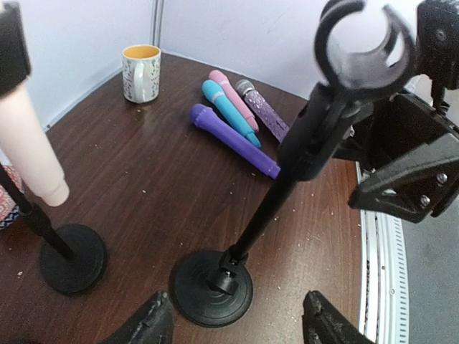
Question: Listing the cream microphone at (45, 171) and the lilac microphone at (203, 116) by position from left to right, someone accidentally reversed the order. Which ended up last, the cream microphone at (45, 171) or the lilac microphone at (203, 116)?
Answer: the cream microphone

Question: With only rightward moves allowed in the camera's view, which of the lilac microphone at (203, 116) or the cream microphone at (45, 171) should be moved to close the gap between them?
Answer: the cream microphone

